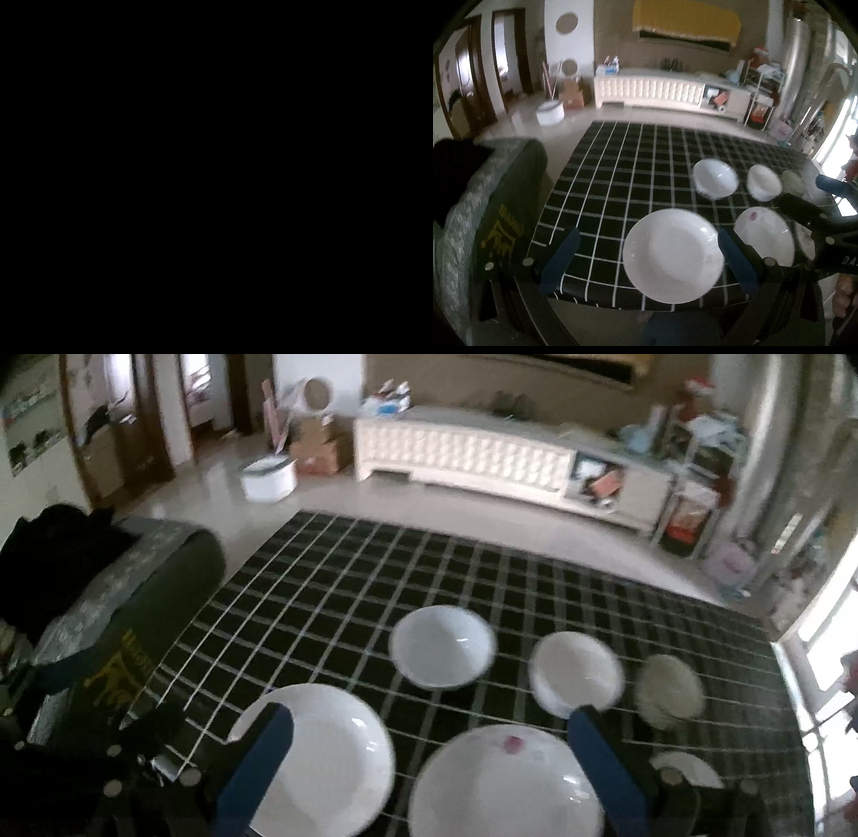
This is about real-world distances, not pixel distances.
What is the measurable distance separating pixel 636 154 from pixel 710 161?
0.689 feet

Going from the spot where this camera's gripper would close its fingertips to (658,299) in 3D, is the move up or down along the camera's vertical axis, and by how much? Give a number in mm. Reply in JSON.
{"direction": "down", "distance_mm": 150}

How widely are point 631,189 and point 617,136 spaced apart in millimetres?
229

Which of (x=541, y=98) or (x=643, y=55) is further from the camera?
(x=541, y=98)

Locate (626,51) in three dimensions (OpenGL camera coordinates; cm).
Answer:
(-25.5, 143.6, -143.2)

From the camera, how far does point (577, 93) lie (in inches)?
60.12

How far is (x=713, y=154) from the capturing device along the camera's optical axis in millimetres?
493

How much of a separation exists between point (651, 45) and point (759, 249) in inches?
77.49

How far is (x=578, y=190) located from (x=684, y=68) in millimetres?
1848

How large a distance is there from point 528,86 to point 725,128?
3.464 metres

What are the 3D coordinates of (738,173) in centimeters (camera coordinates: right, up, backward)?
(27.3, 1.4, -44.1)

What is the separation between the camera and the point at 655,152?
480mm

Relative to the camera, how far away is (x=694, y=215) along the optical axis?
30.1cm

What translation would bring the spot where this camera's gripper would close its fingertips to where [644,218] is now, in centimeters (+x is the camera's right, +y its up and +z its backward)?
(-0.7, -4.0, -16.6)

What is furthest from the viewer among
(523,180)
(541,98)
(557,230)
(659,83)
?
(541,98)

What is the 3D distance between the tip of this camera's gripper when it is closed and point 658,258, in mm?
177

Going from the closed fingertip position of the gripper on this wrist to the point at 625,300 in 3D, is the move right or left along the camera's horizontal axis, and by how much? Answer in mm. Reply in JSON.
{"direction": "left", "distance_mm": 38}

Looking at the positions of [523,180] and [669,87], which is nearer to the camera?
[523,180]

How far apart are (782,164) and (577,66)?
2.180 meters

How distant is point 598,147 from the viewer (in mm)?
482

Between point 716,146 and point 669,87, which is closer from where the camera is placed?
point 716,146

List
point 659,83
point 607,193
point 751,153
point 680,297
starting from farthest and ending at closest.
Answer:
point 659,83, point 751,153, point 607,193, point 680,297

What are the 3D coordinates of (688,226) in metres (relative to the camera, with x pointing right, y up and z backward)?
(0.078, -0.094, -0.303)

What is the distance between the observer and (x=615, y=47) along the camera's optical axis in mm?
1388

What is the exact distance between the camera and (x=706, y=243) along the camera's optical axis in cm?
27.9

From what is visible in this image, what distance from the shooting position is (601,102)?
1.598 m

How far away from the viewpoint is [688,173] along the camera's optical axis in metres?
0.428
